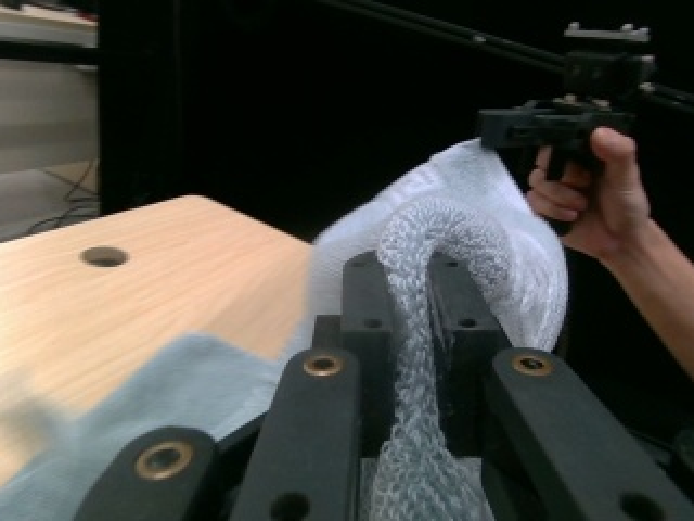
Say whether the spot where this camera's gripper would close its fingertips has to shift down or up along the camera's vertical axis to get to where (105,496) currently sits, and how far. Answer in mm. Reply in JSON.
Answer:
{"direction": "down", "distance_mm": 19}

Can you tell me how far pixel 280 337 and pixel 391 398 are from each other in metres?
0.443

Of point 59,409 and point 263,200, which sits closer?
point 59,409

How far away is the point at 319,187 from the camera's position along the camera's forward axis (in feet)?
4.793

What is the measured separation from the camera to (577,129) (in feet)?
1.095

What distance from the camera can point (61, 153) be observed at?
177.1cm

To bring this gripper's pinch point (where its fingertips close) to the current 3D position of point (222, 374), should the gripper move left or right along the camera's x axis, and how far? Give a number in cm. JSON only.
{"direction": "left", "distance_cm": 12.0}

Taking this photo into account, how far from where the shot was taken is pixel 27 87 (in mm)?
1551

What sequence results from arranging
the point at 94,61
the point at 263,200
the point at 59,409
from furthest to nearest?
the point at 263,200 > the point at 94,61 > the point at 59,409

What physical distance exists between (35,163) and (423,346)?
6.532 feet

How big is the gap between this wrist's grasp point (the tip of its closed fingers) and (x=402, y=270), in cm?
0.8

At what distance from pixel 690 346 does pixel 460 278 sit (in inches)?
16.37

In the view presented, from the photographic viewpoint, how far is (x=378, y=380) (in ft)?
0.277

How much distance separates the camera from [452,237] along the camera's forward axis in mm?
145

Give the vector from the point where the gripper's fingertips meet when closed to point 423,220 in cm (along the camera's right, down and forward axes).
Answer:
(1.2, -2.0, 3.3)

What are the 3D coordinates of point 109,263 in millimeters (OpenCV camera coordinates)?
(-278, 4, 555)

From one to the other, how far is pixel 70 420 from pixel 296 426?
0.373 meters

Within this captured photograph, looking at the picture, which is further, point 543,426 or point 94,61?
point 94,61

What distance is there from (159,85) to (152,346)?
4.051 feet

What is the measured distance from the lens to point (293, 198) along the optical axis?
4.974 feet

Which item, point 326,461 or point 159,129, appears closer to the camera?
point 326,461

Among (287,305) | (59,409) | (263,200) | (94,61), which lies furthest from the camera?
(263,200)

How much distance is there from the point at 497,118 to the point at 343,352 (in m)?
0.286

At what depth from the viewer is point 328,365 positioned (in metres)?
0.075

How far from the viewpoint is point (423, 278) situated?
0.117m

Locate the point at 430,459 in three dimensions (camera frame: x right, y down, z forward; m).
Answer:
(0.016, 0.038, 0.088)

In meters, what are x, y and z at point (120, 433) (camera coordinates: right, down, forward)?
(-0.162, 0.123, 0.337)
